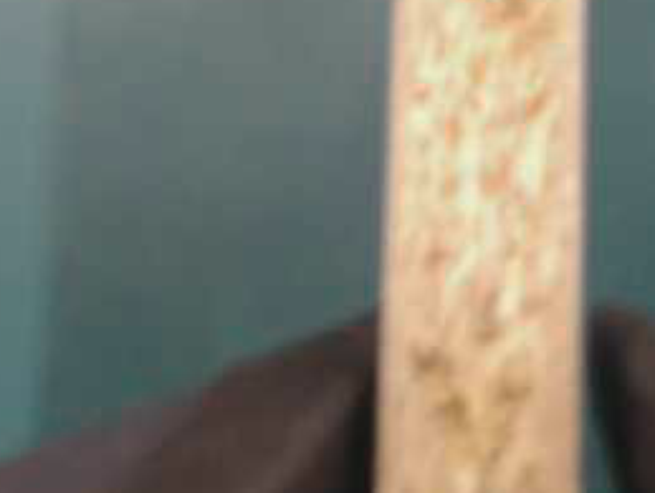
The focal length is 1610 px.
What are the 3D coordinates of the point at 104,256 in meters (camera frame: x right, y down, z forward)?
(-0.025, 0.001, 0.184)

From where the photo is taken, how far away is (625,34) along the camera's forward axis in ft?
0.603

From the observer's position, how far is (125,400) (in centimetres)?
18.0

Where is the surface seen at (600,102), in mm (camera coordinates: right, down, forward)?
(31, -17, 183)

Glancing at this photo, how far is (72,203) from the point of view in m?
0.185

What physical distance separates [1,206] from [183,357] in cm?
2.7

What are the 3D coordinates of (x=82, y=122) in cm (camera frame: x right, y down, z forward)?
(-2.8, -1.4, 18.7)

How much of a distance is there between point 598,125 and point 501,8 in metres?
0.050

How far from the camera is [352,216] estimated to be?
0.183m

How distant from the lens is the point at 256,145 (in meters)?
0.185

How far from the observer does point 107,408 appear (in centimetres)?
18.0

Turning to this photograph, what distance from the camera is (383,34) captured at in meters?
0.186

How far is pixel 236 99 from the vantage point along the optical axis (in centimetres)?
18.6

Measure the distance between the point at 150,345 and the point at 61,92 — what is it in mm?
31

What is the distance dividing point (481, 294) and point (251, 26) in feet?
0.225

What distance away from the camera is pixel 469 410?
4.99 inches
